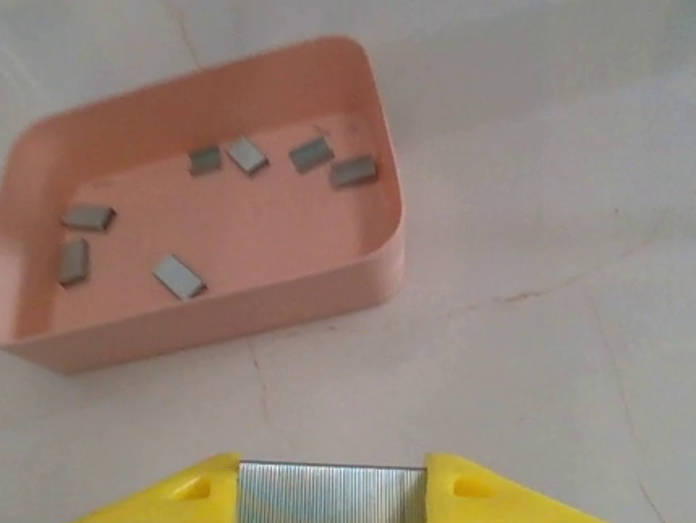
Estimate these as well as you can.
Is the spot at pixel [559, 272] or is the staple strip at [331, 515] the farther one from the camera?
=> The farther one is the spot at pixel [559, 272].
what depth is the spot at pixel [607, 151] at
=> The spot at pixel [607, 151] sits about 27.9 cm away.
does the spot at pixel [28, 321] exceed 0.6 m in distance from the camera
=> No.
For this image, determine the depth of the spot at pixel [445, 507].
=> About 7.6 cm from the camera.
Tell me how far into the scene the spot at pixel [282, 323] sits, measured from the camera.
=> The spot at pixel [282, 323] sits about 26.0 cm away.
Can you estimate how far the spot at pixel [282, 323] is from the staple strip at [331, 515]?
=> About 18.0 cm.
